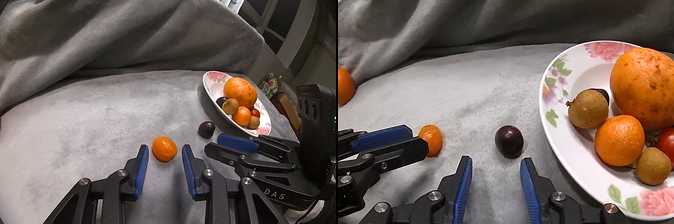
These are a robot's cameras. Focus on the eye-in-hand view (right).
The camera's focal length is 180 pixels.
[INFO] grip width for the dark plum at (509, 141): 21 millimeters
[INFO] sensor-to-kumquat at (432, 138) distance: 146 millimeters
[INFO] the floral plate at (594, 178) vs the dark plum at (509, 141) closest: the floral plate
